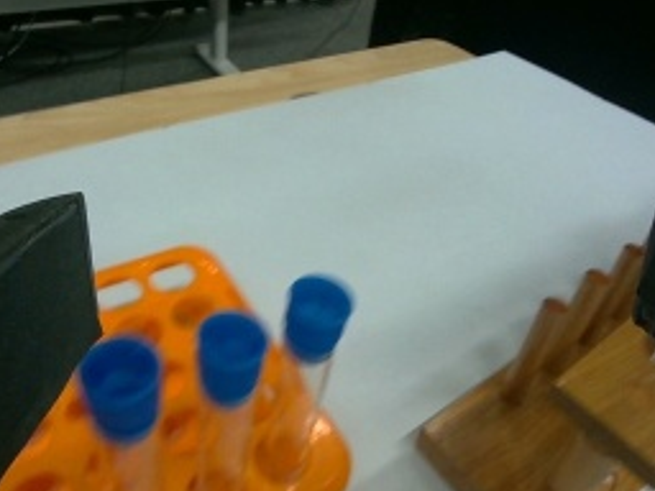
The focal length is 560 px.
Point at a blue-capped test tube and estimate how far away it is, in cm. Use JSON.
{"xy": [321, 303], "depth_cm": 13.6}
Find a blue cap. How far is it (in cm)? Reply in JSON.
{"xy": [231, 331], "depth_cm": 12.6}
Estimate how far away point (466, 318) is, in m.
0.297
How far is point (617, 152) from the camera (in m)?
0.467
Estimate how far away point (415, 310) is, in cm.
29.7
